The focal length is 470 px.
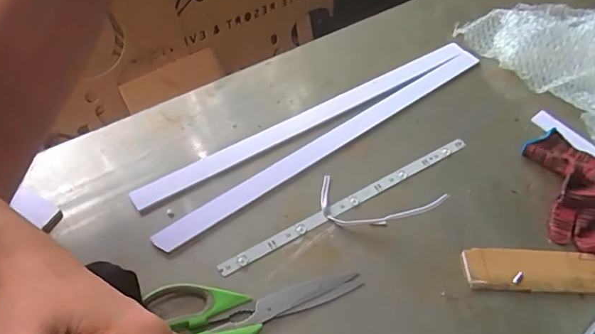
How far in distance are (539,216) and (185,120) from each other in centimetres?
44.4

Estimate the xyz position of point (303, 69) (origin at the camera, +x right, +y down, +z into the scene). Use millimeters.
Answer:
(7, -143, 685)

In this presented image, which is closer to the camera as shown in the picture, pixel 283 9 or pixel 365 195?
pixel 365 195

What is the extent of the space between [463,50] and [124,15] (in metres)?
0.879

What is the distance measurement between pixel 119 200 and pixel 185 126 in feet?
0.431

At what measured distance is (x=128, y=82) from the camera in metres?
1.304

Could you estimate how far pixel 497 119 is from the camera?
66.5 centimetres

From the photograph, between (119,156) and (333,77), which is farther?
(333,77)

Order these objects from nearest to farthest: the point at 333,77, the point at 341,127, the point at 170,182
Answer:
the point at 170,182, the point at 341,127, the point at 333,77

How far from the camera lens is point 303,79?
0.669m

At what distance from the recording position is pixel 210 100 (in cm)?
62.3

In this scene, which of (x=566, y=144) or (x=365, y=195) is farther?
(x=566, y=144)

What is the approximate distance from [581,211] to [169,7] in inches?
41.44

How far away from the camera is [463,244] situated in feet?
1.761

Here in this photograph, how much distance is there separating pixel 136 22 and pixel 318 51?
72.3 centimetres

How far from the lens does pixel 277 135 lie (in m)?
0.609

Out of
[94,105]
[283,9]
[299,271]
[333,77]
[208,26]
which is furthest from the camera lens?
[283,9]

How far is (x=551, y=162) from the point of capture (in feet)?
1.992

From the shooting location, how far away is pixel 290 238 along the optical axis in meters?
0.522

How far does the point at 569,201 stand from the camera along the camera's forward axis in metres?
0.576

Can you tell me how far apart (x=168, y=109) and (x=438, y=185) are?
0.356 meters

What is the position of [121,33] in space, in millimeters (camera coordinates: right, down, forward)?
(-454, -344, 1159)

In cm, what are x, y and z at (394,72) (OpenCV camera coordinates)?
(14.0, -13.7, 68.6)
